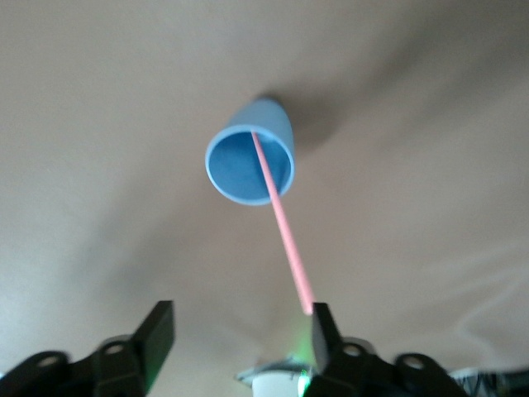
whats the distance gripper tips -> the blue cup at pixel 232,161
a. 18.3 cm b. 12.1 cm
a
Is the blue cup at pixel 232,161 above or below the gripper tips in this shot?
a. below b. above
b
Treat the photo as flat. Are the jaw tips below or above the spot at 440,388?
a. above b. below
a
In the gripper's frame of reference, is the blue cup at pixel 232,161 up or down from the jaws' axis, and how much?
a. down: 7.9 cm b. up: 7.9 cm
b
